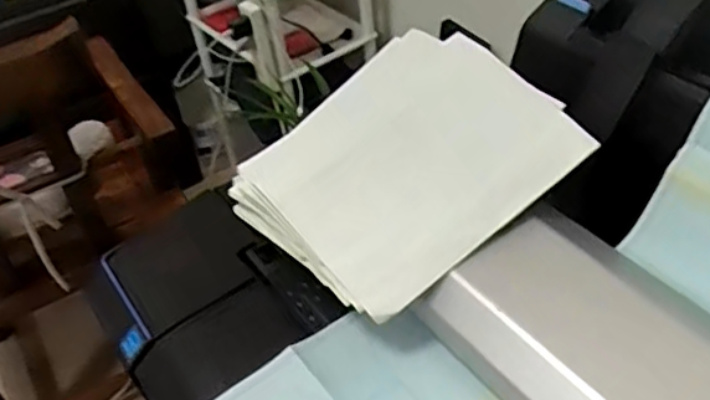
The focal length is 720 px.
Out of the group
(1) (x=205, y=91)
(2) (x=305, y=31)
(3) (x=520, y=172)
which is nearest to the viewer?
(3) (x=520, y=172)

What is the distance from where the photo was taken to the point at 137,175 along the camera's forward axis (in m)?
1.532

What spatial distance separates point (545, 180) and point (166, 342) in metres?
0.440

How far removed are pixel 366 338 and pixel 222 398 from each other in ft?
0.526

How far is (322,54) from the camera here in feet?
5.023

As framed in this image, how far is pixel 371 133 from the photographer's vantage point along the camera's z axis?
794mm

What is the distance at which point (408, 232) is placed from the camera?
73.0cm

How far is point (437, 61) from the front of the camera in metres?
0.821

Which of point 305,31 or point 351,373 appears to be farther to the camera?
point 305,31

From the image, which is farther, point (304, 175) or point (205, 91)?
point (205, 91)

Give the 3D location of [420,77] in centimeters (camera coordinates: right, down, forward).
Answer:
(7.4, -13.9, 81.7)

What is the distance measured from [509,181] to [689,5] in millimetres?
278

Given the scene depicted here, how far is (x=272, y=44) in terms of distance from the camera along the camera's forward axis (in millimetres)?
1469

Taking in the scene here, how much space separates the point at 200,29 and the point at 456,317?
1.235m

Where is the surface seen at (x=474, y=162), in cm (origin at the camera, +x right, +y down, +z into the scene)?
(12.6, -4.0, 75.8)

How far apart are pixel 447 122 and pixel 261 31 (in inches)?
28.05

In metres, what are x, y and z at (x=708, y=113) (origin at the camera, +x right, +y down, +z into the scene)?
(0.360, -0.088, 0.734)

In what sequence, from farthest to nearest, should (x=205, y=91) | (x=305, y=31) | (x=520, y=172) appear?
(x=205, y=91), (x=305, y=31), (x=520, y=172)

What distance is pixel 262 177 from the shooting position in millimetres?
801

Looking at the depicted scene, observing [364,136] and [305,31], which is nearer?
[364,136]

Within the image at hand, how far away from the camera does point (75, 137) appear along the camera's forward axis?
1.379m

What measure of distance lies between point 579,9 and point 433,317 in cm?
43.3

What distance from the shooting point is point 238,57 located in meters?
1.467
